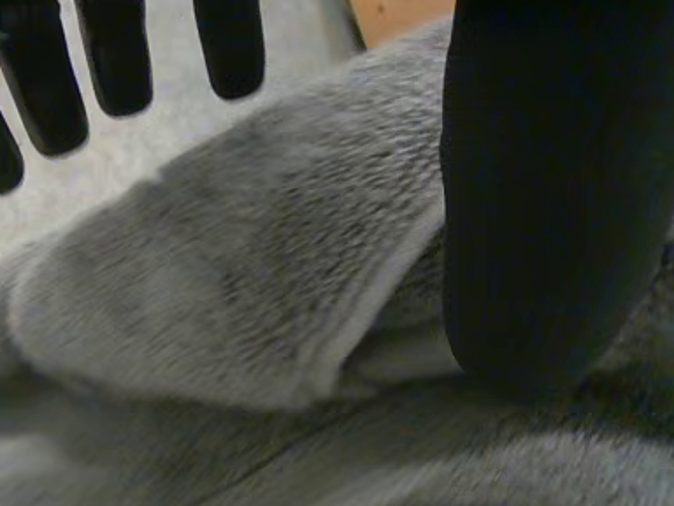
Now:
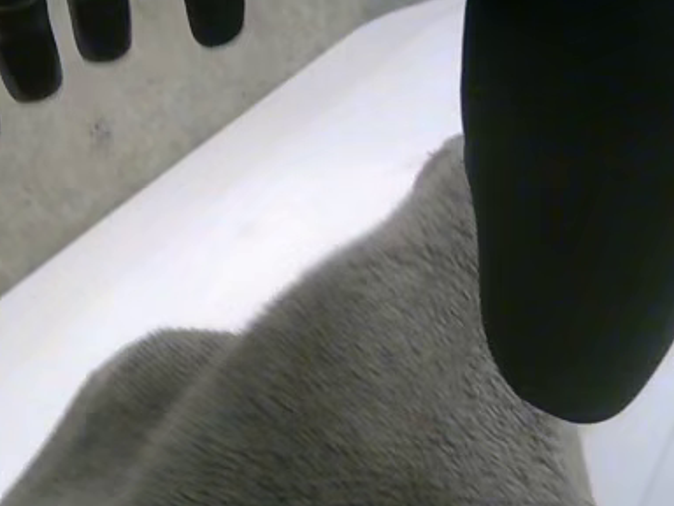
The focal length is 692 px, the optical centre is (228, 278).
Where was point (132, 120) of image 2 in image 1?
out of view
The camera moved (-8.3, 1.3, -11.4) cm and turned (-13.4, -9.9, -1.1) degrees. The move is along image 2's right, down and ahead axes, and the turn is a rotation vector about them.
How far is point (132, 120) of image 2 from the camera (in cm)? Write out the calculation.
Match in image 1: out of view, so can't triangulate
Depth by eye ~ 70.4 cm
